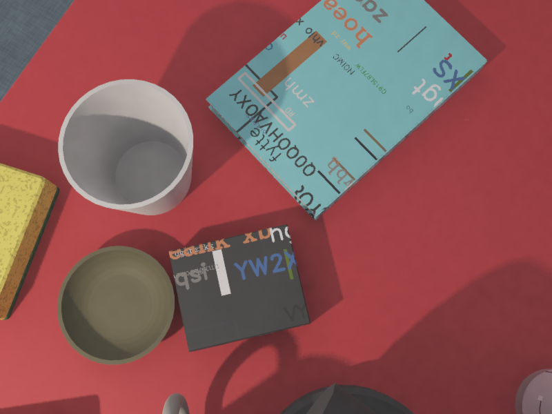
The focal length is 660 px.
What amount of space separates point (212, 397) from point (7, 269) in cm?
17.1

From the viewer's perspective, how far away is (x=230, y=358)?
0.484 metres

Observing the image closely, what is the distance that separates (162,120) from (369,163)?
155 mm

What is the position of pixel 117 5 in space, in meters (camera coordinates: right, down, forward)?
(-0.130, -0.165, 0.541)

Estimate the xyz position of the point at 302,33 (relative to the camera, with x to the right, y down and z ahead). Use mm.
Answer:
(21, -135, 515)

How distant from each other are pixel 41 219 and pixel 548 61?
0.414 meters

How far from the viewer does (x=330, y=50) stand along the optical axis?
20.15 inches

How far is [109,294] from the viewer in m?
0.490

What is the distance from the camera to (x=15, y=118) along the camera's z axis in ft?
1.713

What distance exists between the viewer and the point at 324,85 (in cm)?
50.6

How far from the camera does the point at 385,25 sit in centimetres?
51.5

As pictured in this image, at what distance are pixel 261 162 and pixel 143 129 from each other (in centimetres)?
9.3

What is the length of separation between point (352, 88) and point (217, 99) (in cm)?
10.4

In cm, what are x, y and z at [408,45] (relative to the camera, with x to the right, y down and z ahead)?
(10.3, -12.5, 51.2)

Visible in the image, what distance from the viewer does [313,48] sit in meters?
0.512

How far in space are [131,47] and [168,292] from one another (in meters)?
0.203

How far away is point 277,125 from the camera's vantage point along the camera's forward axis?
50.0 centimetres

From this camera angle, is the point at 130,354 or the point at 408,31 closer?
the point at 130,354

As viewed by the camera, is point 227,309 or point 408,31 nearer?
point 227,309

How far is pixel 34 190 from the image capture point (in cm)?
47.4
